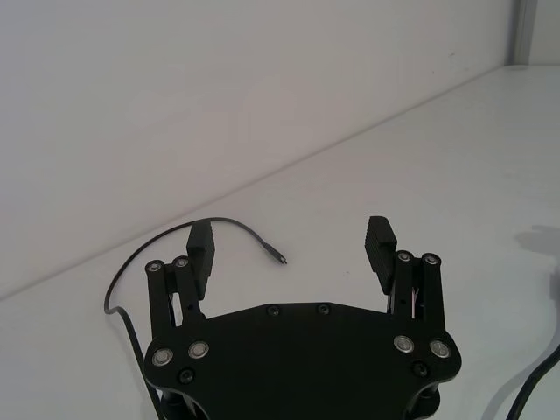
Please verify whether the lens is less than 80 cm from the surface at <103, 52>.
yes
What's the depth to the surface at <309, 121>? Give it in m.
0.621 m
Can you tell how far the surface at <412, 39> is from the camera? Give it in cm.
69.5 cm
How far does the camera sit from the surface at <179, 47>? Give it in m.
0.436 m
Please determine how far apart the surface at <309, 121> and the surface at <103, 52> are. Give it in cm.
34.4 cm
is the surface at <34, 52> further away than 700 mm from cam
no
